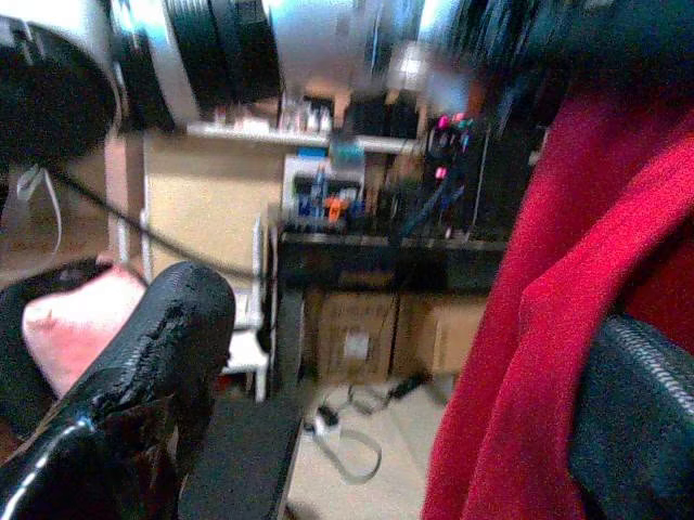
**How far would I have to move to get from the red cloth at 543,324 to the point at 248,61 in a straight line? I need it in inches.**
6.0 in

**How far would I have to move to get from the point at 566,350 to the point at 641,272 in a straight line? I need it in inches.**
0.8 in

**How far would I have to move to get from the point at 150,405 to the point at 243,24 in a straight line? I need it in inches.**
6.1 in

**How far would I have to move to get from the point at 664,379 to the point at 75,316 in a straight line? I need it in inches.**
31.6 in

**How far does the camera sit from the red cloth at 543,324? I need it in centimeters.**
8.2 cm

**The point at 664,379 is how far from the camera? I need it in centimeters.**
6.1 cm

